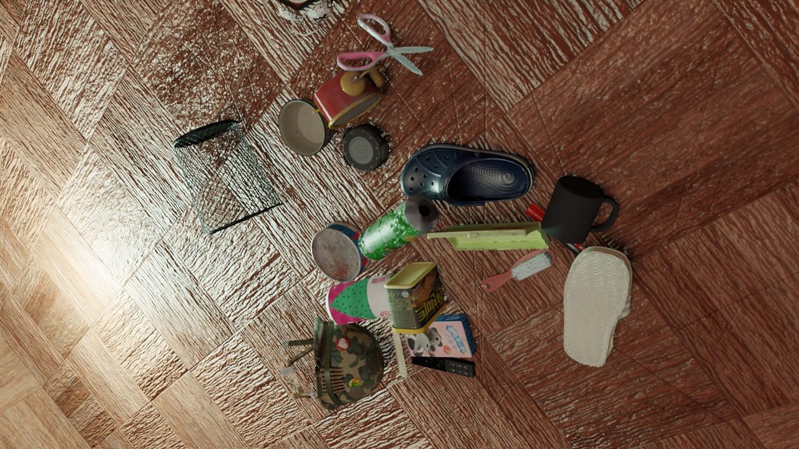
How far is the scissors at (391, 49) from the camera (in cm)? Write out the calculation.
Edge pixels: (361, 14), (432, 51)
Physical span across the line of sight: about 13.8 cm
Span in the image = sqrt((432 - 361)^2 + (51 - 14)^2) = 80 px
Focal length: about 570 px
Depth = focal length * physical span / span in the image = 570 * 13.8 / 80 = 98.3 cm
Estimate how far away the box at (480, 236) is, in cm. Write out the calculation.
Edge pixels: (426, 237), (547, 235)
Physical span across the line of sight: about 21.7 cm
Span in the image = sqrt((547 - 426)^2 + (237 - 235)^2) = 121 px
Depth = focal length * physical span / span in the image = 570 * 21.7 / 121 = 102.2 cm
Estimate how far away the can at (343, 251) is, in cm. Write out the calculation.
Edge pixels: (340, 221), (340, 281)
Physical span across the line of sight: about 13.2 cm
Span in the image = 281 - 221 = 60 px
Depth = focal length * physical span / span in the image = 570 * 13.2 / 60 = 125.4 cm
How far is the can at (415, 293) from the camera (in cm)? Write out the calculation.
Edge pixels: (415, 261), (415, 334)
Physical span across the line of sight: about 14.7 cm
Span in the image = 334 - 261 = 73 px
Depth = focal length * physical span / span in the image = 570 * 14.7 / 73 = 114.8 cm
